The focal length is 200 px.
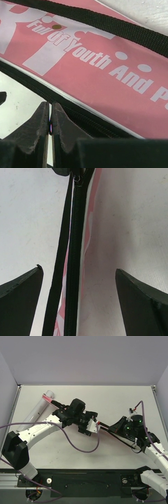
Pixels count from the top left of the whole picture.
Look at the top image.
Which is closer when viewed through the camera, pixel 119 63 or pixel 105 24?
pixel 119 63

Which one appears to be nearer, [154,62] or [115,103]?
[115,103]

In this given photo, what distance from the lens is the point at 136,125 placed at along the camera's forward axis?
0.173 metres

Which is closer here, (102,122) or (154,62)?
(102,122)

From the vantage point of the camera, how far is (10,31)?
0.766ft

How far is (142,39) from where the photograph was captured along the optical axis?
244 millimetres

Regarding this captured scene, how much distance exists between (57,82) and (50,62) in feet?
0.093

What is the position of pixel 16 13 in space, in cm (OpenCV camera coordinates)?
(-9.1, -9.7, 26.0)

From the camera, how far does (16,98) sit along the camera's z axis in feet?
1.560

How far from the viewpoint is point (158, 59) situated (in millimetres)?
238

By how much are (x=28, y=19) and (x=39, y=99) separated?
0.683 feet

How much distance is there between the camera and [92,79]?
199 mm

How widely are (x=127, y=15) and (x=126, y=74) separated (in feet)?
0.371

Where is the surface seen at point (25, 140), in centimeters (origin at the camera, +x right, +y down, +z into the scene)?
(-2.3, 2.2, 7.5)

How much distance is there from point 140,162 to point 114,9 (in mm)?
289

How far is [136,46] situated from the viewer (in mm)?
248

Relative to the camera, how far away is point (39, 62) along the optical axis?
0.675ft
